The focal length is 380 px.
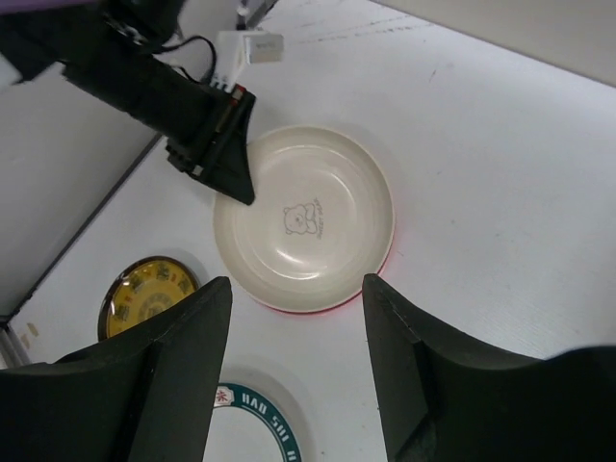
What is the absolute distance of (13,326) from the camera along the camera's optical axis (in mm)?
556

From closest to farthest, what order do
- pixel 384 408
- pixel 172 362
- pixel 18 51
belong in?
pixel 172 362
pixel 384 408
pixel 18 51

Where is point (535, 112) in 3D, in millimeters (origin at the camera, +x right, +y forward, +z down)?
(243, 405, -131)

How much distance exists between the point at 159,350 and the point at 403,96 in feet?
1.490

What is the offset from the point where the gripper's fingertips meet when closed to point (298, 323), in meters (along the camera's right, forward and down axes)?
(-0.007, 0.270, 0.080)

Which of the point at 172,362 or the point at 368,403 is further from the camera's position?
the point at 368,403

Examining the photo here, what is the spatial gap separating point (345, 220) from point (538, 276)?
20.1cm

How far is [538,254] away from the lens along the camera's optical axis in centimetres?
36.2

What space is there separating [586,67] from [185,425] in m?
0.490

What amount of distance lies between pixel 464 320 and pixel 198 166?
29.4 centimetres

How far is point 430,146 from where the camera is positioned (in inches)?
17.02

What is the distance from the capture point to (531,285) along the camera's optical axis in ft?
1.168

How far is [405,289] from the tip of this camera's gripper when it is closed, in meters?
0.268

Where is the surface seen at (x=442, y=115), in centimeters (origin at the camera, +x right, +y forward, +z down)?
(15.4, 43.9, -13.7)

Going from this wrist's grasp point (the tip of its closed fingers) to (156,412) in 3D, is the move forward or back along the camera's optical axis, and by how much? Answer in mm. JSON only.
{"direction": "back", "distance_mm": 72}

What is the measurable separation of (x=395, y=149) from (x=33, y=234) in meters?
0.568

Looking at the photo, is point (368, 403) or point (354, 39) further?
point (354, 39)

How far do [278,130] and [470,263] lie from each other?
25.5 centimetres

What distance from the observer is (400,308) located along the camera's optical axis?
105 mm

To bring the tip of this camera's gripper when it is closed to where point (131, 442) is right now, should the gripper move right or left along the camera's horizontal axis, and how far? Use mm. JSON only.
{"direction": "left", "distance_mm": 27}

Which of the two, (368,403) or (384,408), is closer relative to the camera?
(384,408)

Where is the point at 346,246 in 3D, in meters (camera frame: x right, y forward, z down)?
(0.040, 0.426, 0.015)

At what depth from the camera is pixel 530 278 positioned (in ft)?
1.175

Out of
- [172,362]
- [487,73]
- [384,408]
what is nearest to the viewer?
[172,362]

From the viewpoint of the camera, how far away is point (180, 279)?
0.473 m

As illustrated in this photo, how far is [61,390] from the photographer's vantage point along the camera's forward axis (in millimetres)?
49

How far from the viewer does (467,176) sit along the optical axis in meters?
0.408
